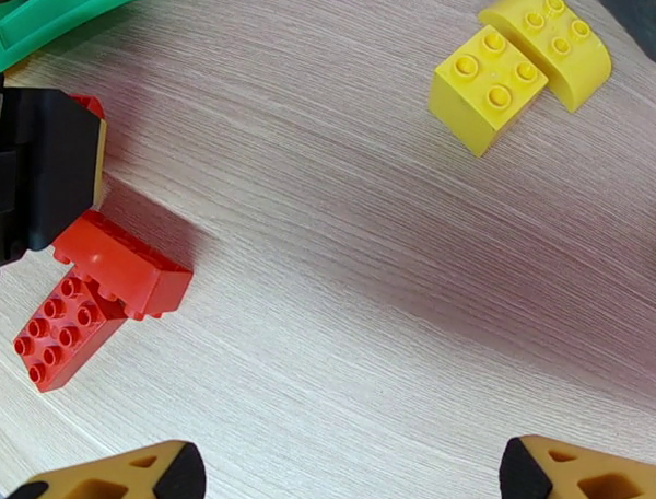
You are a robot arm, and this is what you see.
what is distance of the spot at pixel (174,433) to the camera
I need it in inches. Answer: 7.6 inches
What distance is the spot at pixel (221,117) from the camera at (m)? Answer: 0.202 metres
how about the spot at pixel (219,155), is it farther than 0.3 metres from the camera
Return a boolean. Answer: false
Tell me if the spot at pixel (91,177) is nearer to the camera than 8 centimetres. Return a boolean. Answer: false
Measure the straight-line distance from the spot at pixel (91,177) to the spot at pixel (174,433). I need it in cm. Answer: 12.0 centimetres
